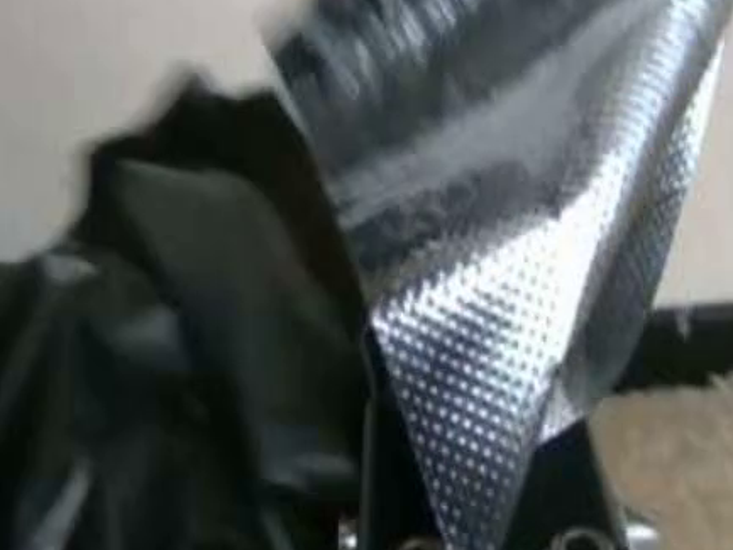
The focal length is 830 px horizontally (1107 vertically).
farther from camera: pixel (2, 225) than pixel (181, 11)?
yes

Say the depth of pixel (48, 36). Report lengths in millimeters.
The estimated depth of pixel (48, 36) from the camera is 537mm.

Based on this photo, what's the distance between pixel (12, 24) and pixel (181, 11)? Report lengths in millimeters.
Straight-line distance, pixel (12, 24) to pixel (181, 11): 119mm.

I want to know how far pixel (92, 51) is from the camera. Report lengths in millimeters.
Pixel (92, 51) has a depth from the camera of 537mm.

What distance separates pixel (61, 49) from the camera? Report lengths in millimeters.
Measured from the camera, pixel (61, 49) is 540mm away.

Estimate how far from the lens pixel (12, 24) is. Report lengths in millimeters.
The image puts pixel (12, 24) at a depth of 537mm.

